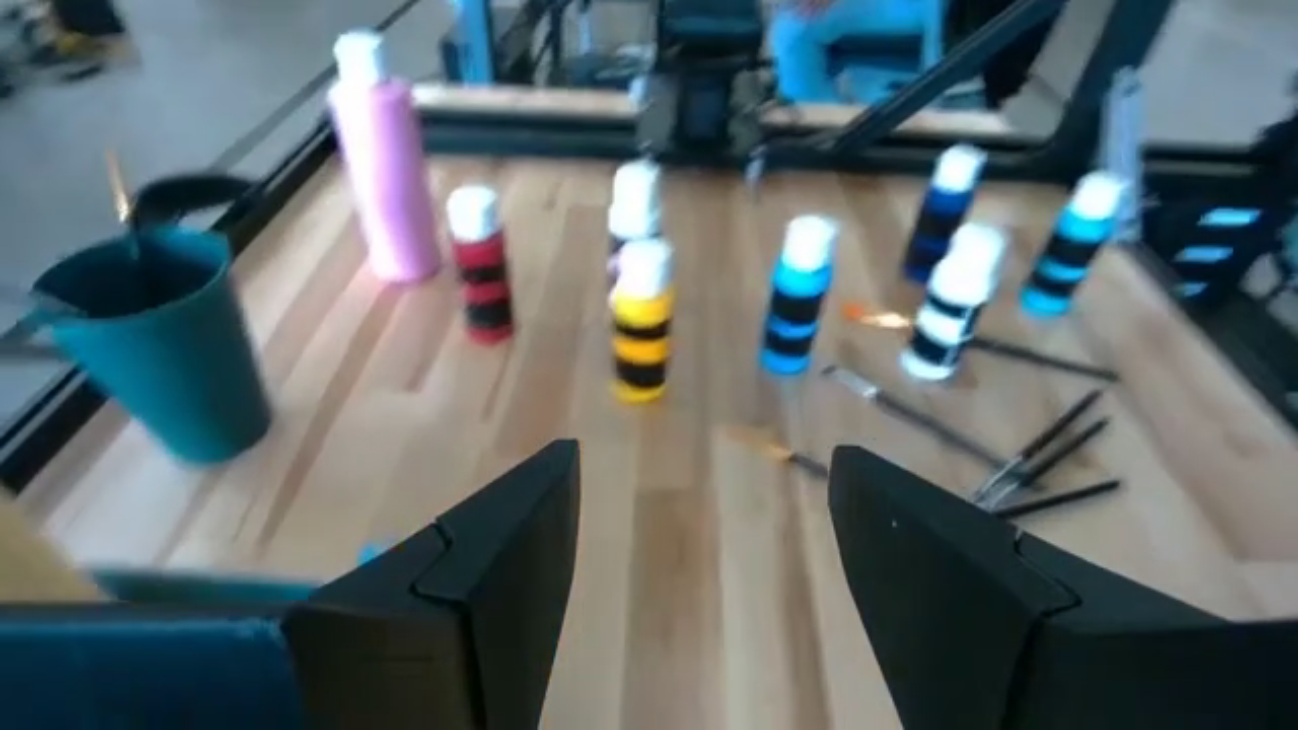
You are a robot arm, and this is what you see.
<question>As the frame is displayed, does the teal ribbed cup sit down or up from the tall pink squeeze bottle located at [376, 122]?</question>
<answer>down</answer>
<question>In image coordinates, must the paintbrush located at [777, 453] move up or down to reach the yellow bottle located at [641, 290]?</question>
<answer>up</answer>
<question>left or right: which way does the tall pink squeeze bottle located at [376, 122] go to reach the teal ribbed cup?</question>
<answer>left</answer>
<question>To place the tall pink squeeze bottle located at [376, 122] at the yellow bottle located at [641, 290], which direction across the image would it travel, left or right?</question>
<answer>right</answer>
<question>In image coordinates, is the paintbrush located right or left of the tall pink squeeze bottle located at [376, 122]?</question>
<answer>right</answer>
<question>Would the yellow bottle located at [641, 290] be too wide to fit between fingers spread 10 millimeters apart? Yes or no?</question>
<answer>yes</answer>
